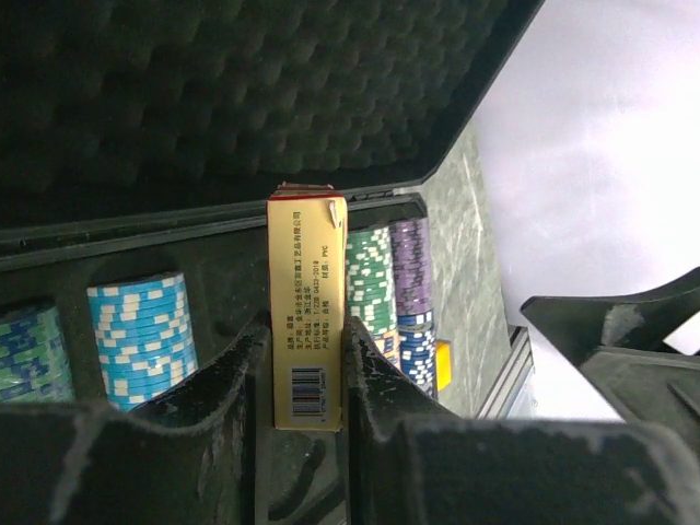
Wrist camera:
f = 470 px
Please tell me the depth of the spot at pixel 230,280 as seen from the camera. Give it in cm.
23.3 cm
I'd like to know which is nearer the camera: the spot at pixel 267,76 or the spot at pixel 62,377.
The spot at pixel 62,377
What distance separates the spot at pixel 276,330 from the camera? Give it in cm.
12.3 cm
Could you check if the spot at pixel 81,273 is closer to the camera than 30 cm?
Yes
